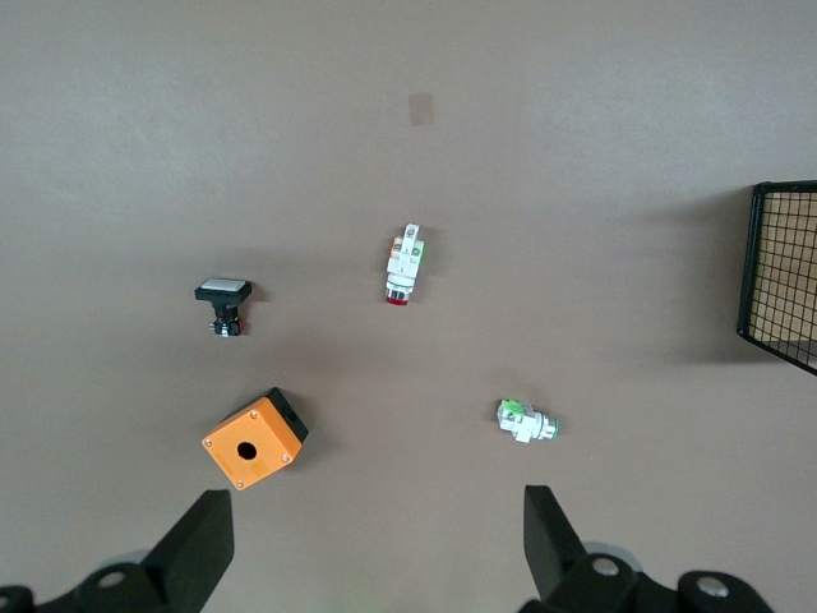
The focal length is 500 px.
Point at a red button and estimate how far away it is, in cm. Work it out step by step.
Location: (405, 261)
Edges: (393, 303), (414, 223)
Size in pixels = √((414 − 393)² + (303 − 223)²) = 83 px
Physical size ≈ 8.4 cm
Depth = focal length × physical size ÷ size in pixels = 500 × 8.4 ÷ 83 = 50.6 cm
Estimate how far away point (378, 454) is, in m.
0.587
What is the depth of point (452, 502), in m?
0.596
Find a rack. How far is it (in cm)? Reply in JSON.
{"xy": [783, 275], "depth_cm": 46.8}
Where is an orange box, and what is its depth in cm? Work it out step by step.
Location: (255, 438)
Edges: (220, 467), (296, 414)
Size in pixels = √((296 − 220)² + (467 − 414)²) = 93 px
Physical size ≈ 9.8 cm
Depth = focal length × physical size ÷ size in pixels = 500 × 9.8 ÷ 93 = 52.7 cm
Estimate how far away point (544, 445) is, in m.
0.568
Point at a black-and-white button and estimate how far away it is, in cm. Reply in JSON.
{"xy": [222, 304], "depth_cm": 52.0}
